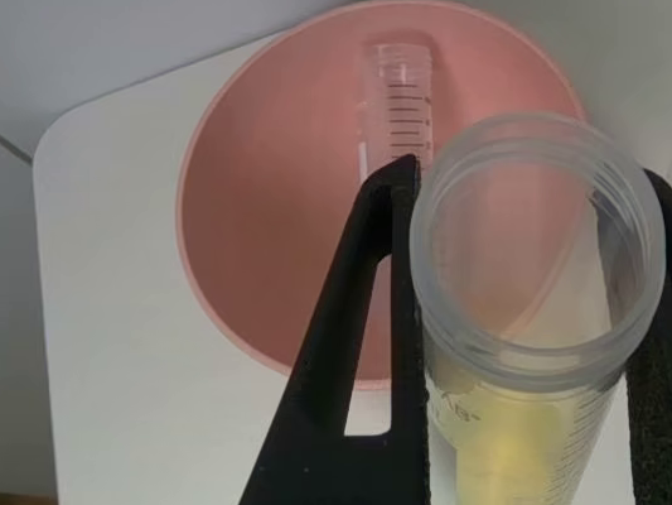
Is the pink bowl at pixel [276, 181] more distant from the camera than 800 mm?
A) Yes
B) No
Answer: B) No
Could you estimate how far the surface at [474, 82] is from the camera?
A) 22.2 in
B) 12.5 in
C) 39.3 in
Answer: B) 12.5 in
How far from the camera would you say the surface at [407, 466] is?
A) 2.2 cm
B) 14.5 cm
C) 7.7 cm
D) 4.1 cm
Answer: C) 7.7 cm
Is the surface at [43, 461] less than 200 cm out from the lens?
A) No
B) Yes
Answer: B) Yes
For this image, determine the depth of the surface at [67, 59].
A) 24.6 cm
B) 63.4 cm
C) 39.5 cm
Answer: C) 39.5 cm
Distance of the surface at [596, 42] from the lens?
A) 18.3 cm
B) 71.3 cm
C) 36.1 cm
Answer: C) 36.1 cm
